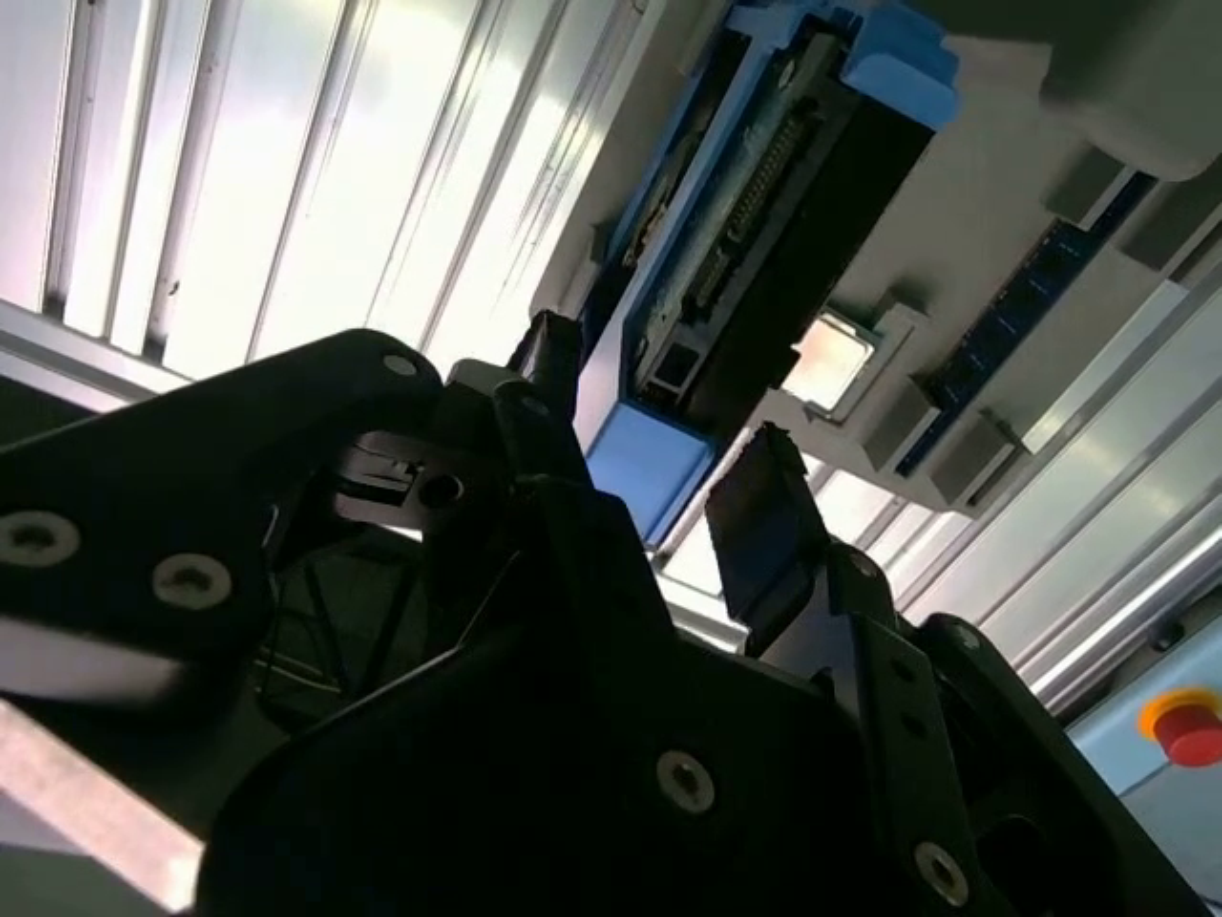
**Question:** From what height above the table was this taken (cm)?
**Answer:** 28.6 centimetres.

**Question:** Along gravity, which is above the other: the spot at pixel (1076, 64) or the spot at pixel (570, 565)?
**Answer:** The spot at pixel (570, 565).

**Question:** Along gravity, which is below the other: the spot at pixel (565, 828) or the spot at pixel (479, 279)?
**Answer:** The spot at pixel (479, 279).

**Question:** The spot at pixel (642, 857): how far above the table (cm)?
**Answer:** 25.2 centimetres.

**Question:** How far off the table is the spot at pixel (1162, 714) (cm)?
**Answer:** 3.8 centimetres.

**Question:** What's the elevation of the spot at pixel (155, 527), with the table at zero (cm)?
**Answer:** 23.4 centimetres.

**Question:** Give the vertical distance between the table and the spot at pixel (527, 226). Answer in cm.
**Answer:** 0.0 centimetres.

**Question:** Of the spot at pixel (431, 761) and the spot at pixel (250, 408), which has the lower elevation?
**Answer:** The spot at pixel (250, 408).

